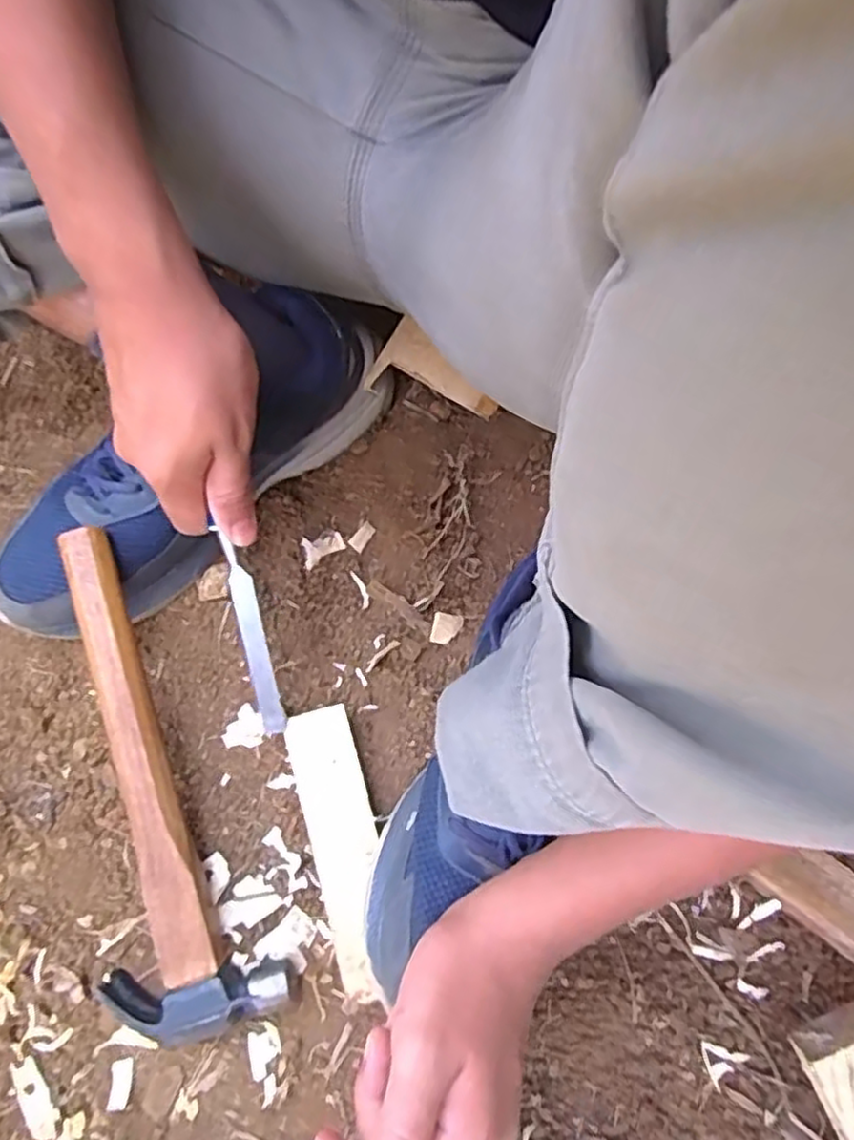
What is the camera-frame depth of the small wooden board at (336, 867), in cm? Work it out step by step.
Edges: (311, 711), (379, 1001)
Actual size across the view ≈ 17.0 cm
Apparent size = √((379 - 311)² + (1001 - 711)²) = 298 px
Focal length ≈ 720 px
Depth = focal length · actual size / apparent size = 720 · 17.0 / 298 = 41.1 cm
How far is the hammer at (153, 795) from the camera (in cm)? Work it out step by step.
Edges: (104, 535), (147, 1038)
Actual size across the view ≈ 27.9 cm
Apparent size = √((147 - 104)² + (1038 - 535)²) = 505 px
Depth = focal length · actual size / apparent size = 720 · 27.9 / 505 = 39.8 cm
